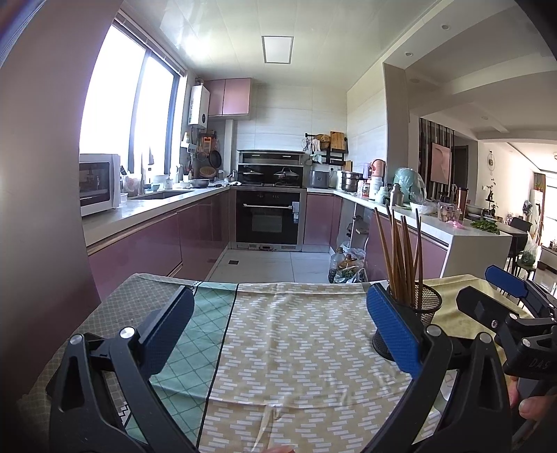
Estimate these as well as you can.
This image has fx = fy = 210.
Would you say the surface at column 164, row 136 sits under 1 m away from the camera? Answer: no
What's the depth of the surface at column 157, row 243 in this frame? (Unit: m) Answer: Looks like 0.90 m.
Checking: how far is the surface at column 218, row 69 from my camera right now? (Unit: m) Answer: 2.09 m, roughly.
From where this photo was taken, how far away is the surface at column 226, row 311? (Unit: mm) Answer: Maybe 356 mm.
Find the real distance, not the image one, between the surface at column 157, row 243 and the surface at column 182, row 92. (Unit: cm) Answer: approx 205 cm
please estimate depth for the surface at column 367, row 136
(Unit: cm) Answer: That's 215 cm.
